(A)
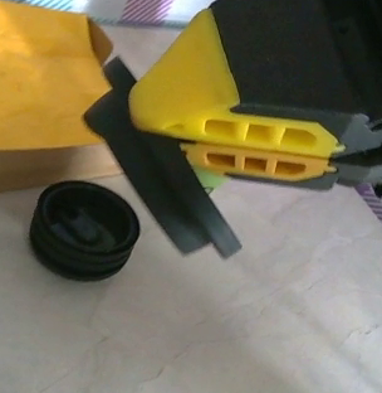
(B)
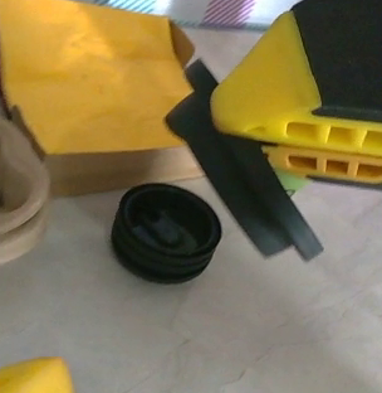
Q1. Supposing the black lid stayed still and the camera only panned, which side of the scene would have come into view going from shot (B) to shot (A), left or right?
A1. right

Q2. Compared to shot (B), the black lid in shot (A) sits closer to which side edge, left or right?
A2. left

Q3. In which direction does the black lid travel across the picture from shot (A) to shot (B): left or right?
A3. right

